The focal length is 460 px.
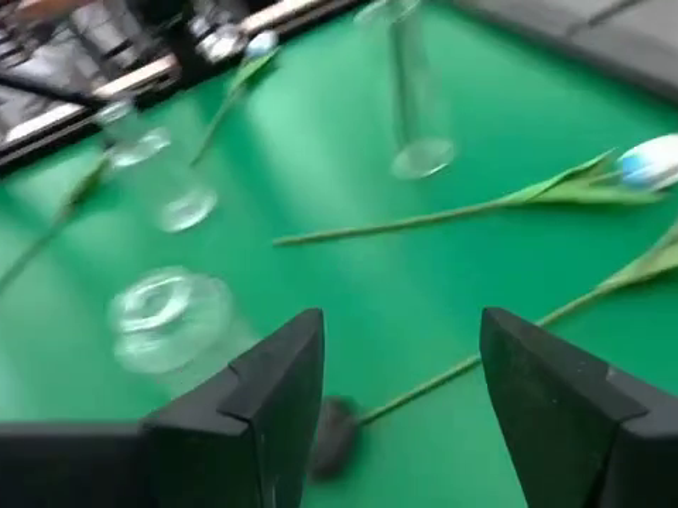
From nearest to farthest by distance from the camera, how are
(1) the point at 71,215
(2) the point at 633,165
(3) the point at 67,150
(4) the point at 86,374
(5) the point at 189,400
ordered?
(5) the point at 189,400, (2) the point at 633,165, (4) the point at 86,374, (1) the point at 71,215, (3) the point at 67,150

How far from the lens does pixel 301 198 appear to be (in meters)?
0.466

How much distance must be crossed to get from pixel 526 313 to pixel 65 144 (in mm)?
705

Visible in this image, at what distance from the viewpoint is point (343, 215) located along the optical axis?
428mm

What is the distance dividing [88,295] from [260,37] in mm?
483

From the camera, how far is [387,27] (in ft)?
1.087

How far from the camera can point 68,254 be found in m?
0.523

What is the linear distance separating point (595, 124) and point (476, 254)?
0.574ft

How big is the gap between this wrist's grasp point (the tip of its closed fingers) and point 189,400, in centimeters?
5.7

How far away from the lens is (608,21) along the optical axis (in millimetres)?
480

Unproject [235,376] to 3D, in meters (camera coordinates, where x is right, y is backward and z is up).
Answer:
(-0.016, -0.071, -0.019)

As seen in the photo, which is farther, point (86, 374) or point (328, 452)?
point (86, 374)

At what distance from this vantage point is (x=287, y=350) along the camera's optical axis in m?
0.080

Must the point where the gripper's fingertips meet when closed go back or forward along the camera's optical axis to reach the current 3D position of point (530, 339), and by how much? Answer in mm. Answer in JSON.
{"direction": "back", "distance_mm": 24}

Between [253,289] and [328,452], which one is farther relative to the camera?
[253,289]

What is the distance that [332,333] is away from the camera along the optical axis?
34.4 centimetres

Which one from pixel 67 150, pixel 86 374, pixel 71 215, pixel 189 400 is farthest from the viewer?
pixel 67 150

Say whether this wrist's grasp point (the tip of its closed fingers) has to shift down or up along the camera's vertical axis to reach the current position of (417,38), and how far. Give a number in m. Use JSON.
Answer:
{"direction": "up", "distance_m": 0.179}

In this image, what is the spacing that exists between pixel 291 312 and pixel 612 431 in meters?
0.319

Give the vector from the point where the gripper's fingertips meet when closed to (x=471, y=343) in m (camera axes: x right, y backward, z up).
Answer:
(0.072, -0.194, -0.042)

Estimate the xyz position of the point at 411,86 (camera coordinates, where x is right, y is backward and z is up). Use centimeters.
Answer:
(5.8, -36.1, 13.3)

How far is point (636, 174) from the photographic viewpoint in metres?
0.321

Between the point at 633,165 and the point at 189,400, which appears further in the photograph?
the point at 633,165

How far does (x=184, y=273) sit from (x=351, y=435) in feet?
0.818

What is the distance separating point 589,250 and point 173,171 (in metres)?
0.364

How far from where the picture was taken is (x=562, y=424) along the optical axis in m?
0.073

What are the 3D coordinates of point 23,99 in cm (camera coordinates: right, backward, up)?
(-44.1, -65.7, 21.6)
